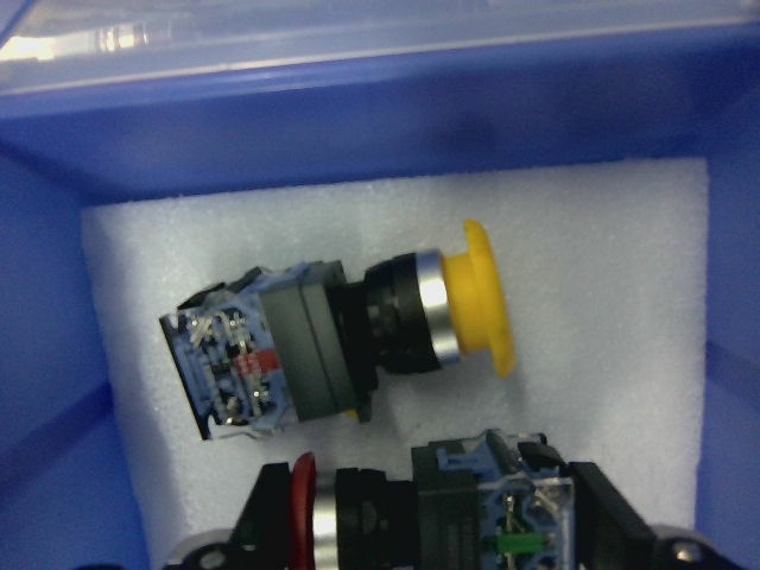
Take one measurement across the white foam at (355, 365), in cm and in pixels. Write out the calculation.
Real size ≈ 17.1 cm
Edge pixels: (113, 383), (703, 340)
Size in pixels = sqrt((703 - 113)^2 + (383 - 340)^2) = 592 px
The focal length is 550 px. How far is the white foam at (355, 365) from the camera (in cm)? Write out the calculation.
Distance from the camera = focal length * real size / size in pixels = 550 * 17.1 / 592 = 15.9 cm
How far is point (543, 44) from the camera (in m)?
0.11
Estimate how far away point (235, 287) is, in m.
0.13
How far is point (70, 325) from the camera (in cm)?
14.9
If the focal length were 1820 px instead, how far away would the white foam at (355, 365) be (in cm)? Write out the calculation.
Distance from the camera = focal length * real size / size in pixels = 1820 * 17.1 / 592 = 52.6 cm
